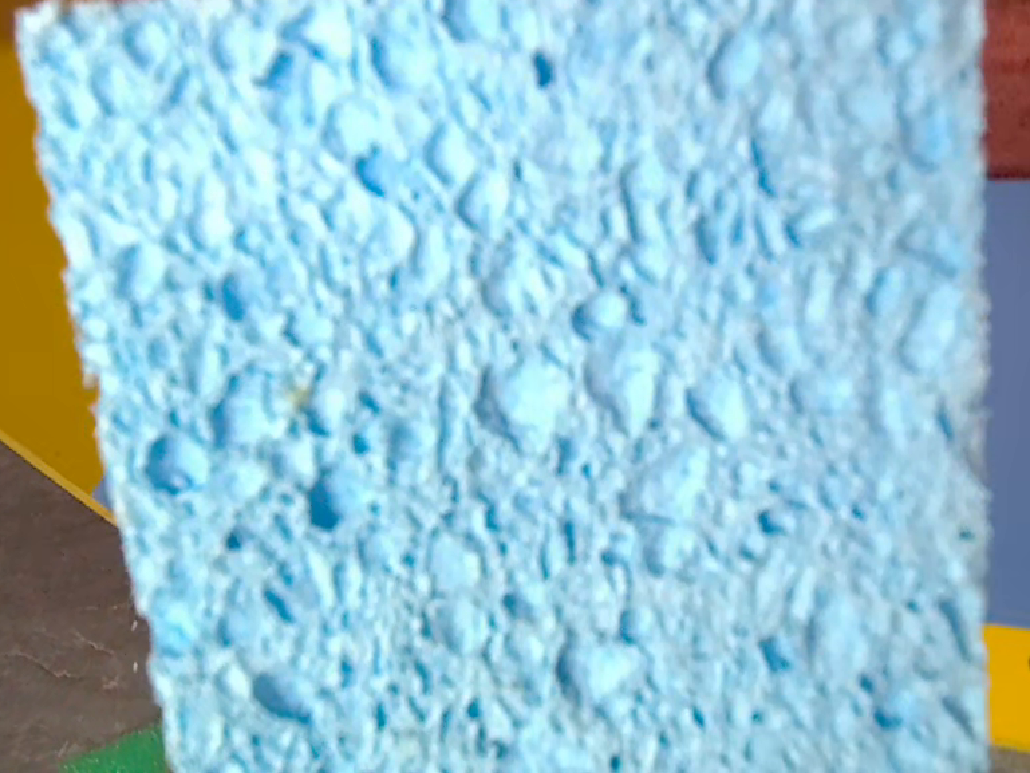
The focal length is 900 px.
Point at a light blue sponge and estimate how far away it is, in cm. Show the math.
Location: (524, 251)
Endpoints: (155, 647), (984, 568)
Size in the image = √((984 - 155)² + (647 - 568)²) = 833 px
Actual size ≈ 7.2 cm
Distance from the camera = focal length × actual size / size in the image = 900 × 7.2 / 833 = 7.8 cm
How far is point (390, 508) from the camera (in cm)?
7.6
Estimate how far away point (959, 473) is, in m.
0.076
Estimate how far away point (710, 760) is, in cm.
8.0
